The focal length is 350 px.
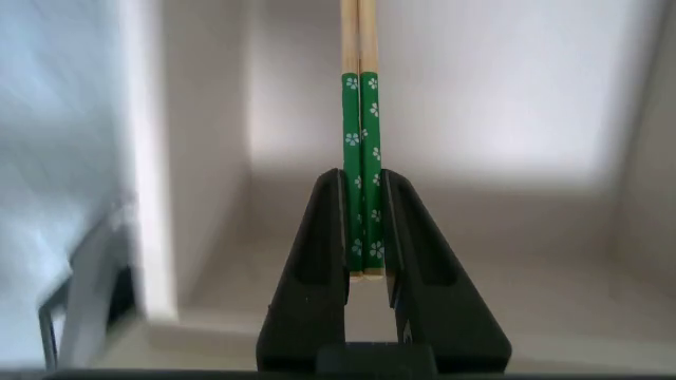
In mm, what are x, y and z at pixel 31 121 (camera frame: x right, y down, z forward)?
(-601, -132, 674)

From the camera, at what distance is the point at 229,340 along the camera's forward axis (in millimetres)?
186

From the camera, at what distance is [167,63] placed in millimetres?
155

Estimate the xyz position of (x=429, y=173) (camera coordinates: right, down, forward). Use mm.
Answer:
(80, -13, 295)

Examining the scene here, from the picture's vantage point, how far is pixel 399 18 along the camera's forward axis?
25.7 centimetres

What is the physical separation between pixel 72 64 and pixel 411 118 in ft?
2.189

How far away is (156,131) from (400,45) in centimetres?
19.0

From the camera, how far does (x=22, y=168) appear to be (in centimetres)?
70.9

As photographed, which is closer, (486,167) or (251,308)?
(251,308)

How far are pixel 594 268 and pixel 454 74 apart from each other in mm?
195

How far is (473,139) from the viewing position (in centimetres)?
28.4

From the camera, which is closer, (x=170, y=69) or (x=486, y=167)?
(x=170, y=69)

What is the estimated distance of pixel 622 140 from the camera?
0.270 meters

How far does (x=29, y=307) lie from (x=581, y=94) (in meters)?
1.139

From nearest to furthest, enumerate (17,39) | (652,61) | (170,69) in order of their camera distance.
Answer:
(170,69)
(652,61)
(17,39)

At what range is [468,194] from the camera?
29.8cm

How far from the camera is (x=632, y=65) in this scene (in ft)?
0.833

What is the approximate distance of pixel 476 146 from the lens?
0.285 m

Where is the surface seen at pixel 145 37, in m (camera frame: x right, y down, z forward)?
(-0.079, -0.063, 0.143)

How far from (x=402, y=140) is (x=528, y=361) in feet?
0.576

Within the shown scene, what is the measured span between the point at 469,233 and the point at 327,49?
198 mm

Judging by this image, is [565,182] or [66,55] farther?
[66,55]

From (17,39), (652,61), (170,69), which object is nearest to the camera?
(170,69)
